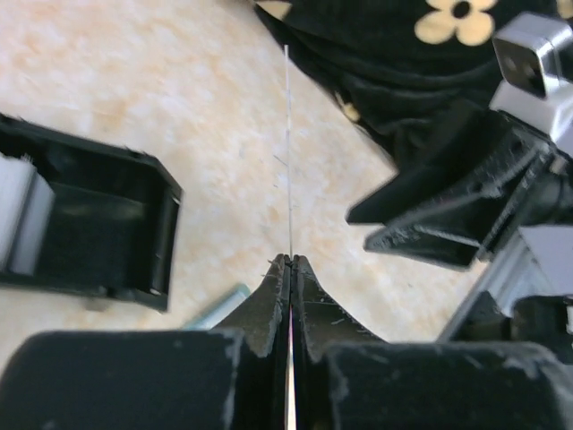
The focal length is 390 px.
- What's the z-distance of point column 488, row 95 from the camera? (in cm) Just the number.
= 54
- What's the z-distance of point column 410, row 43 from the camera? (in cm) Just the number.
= 52
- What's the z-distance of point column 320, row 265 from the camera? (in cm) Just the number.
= 48
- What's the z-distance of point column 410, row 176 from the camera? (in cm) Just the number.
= 28
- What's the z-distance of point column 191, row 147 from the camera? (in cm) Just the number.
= 44
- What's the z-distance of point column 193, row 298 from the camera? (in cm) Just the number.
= 38
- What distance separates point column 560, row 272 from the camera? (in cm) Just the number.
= 77
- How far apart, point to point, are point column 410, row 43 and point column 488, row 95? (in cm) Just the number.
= 14
